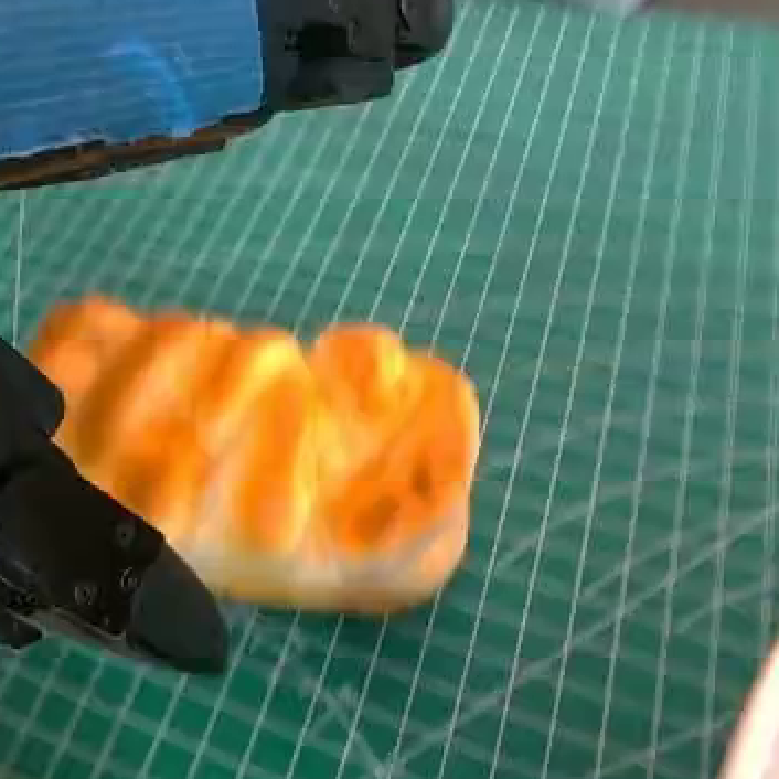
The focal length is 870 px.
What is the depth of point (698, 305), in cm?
24.1
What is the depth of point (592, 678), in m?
0.18
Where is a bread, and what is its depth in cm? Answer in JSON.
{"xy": [303, 473], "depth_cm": 18.1}
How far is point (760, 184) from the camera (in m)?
0.27
